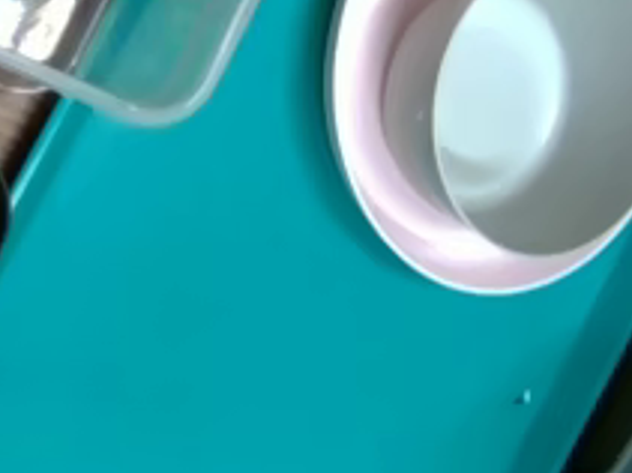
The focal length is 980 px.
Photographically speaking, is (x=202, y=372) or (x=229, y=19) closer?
(x=229, y=19)

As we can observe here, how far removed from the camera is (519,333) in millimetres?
484

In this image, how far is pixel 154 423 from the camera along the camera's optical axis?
0.384 metres

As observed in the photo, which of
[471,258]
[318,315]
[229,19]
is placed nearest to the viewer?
[229,19]

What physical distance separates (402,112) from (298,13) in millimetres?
56

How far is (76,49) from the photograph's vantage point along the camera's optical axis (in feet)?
1.092

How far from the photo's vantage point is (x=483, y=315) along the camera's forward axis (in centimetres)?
47.1

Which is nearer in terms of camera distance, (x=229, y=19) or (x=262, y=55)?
(x=229, y=19)

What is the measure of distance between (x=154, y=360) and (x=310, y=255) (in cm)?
7.9

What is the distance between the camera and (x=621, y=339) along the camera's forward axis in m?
0.507

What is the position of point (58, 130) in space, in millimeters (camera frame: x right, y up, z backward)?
(-91, 38, -336)

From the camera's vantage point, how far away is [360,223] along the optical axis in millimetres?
424

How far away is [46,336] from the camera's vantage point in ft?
1.153

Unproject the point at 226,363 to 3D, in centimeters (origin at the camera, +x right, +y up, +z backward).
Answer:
(-3.7, -5.2, -39.9)

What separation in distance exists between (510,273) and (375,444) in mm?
95

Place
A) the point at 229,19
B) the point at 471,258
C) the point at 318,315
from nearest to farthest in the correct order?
the point at 229,19
the point at 318,315
the point at 471,258

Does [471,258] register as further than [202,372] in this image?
Yes

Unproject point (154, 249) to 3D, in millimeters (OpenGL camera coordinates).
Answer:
(-62, -5, -371)

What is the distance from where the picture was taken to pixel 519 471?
1.636 ft

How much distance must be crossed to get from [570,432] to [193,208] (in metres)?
0.229

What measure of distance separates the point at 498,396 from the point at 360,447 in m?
0.077

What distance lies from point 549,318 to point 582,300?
0.070ft

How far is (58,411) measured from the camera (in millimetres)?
360
